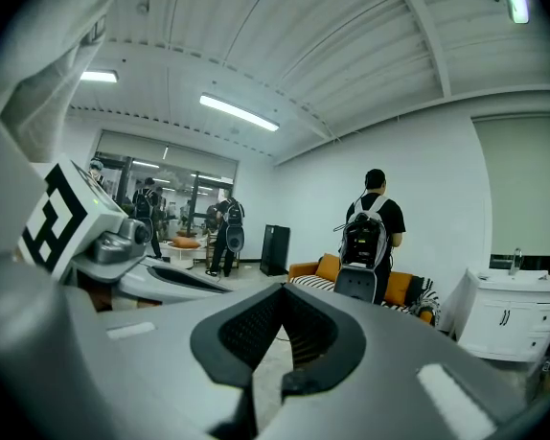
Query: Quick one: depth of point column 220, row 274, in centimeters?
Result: Approximately 257.7 centimeters.
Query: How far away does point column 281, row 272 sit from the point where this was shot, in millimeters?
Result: Approximately 2992 millimeters.
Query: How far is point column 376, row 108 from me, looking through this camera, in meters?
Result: Approximately 1.424 meters.
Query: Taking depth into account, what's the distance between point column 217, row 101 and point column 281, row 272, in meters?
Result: Approximately 3.116 meters.
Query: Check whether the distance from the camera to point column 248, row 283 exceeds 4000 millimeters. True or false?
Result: False.
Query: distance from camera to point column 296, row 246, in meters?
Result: Approximately 2.825 meters.
